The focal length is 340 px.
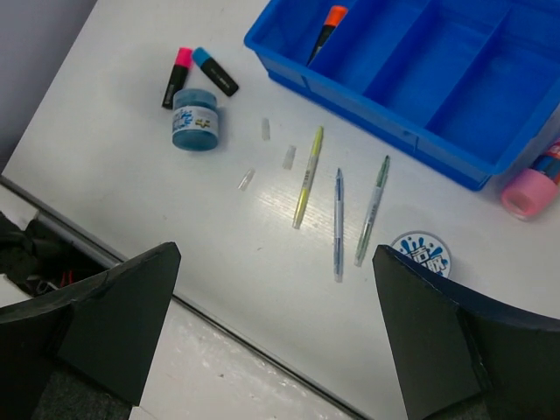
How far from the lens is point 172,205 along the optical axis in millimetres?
521

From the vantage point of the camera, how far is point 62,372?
0.07 metres

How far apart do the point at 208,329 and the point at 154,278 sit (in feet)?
1.19

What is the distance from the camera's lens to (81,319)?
0.08 metres

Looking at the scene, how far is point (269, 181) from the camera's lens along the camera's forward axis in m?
0.48

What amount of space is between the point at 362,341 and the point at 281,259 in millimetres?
141

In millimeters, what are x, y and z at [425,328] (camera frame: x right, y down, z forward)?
(38, 33, 94)

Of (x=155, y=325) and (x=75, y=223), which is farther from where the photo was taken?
(x=75, y=223)

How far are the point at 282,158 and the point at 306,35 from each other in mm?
194

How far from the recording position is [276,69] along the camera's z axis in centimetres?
47.2

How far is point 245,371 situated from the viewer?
430 millimetres

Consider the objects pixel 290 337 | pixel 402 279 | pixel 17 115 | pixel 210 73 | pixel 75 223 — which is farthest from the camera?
pixel 17 115

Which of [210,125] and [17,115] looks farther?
[17,115]

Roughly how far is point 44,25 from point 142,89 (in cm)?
27.6

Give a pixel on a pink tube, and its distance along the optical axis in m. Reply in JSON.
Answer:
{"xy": [528, 191], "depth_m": 0.347}

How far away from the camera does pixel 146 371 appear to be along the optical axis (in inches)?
4.69

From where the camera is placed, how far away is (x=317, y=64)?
17.42 inches

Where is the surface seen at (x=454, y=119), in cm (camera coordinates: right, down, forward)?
(20.6, -10.9, 42.1)
